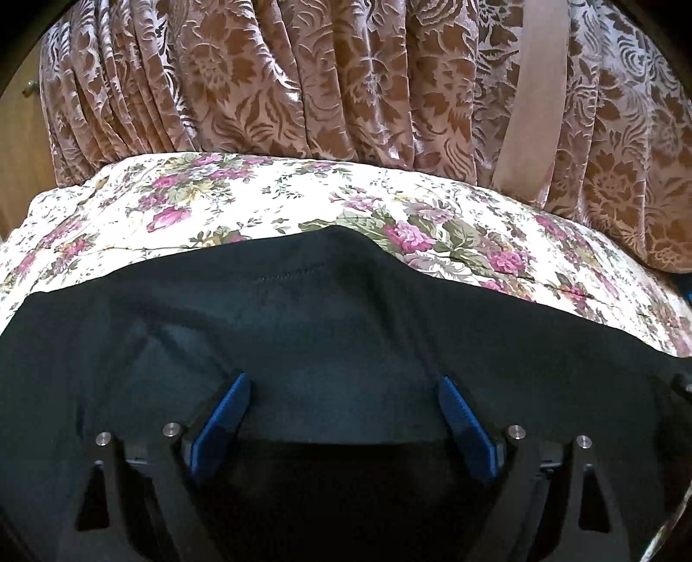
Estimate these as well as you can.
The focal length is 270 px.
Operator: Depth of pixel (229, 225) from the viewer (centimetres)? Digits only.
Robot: 22.0
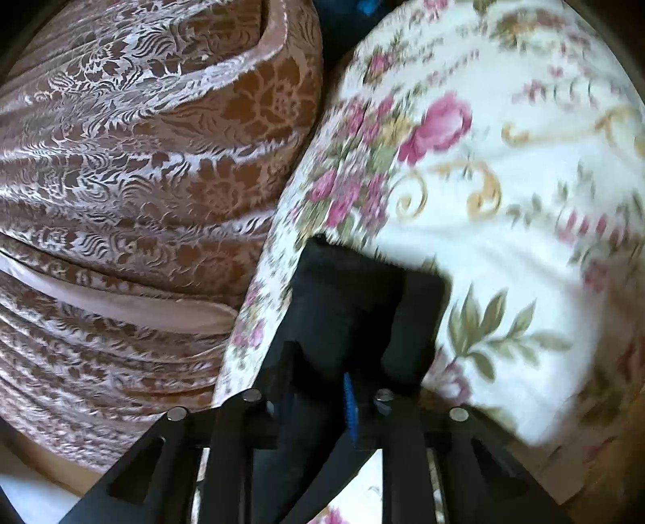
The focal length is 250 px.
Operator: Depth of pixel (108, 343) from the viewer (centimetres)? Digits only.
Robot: 47.4
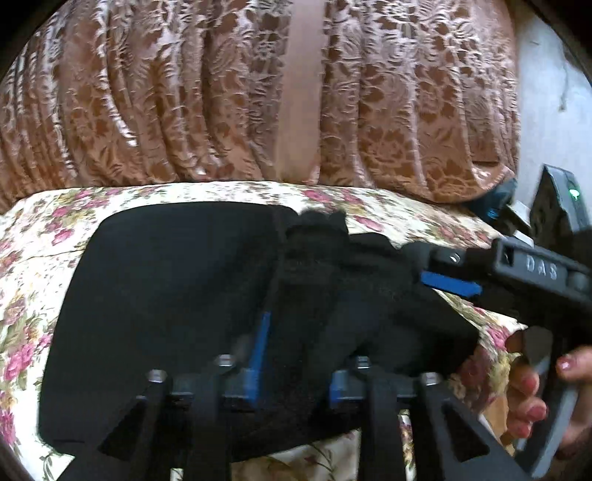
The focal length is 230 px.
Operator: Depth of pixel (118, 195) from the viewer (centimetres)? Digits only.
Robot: 37.8
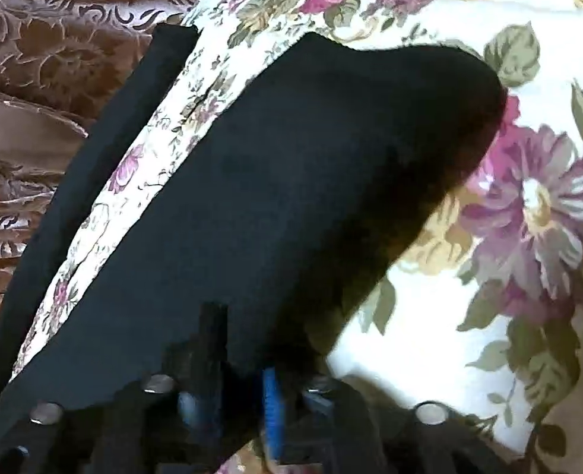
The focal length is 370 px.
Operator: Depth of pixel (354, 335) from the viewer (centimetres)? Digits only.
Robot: 9.8
